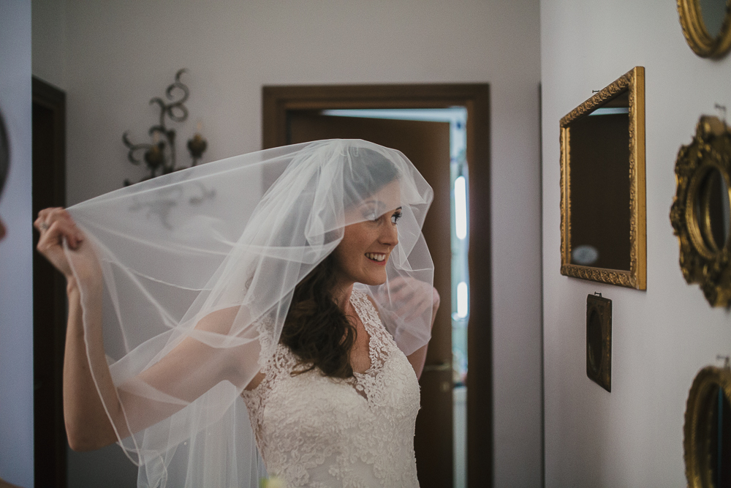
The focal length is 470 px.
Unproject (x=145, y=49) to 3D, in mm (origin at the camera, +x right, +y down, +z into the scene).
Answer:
(-1054, -933, 2252)

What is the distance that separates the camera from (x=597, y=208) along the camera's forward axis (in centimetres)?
129

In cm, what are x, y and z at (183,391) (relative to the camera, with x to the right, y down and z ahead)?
(-40, 33, 104)

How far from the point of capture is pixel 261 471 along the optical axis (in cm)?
138

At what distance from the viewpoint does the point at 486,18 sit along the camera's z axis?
2209mm

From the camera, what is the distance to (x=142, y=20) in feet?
7.38

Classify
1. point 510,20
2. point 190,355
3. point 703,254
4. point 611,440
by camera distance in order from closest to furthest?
point 703,254, point 190,355, point 611,440, point 510,20

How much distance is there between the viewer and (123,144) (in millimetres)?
2256

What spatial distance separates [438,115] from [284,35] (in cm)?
90

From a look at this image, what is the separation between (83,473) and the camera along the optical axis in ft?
7.22

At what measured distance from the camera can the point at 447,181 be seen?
2496 mm

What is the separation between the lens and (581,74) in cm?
141

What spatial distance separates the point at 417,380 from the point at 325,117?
149cm

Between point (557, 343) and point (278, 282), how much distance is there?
104cm

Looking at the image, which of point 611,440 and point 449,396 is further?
point 449,396

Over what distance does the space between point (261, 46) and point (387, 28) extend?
0.61 metres

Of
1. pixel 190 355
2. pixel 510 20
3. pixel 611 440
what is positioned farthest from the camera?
pixel 510 20

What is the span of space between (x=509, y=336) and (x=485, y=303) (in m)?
0.20

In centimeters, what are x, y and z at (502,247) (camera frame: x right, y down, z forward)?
(65, 2, 223)

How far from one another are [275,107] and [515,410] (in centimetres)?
184

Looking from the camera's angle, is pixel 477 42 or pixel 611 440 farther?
pixel 477 42

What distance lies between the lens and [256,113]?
7.41 feet

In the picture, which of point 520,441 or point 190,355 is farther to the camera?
point 520,441
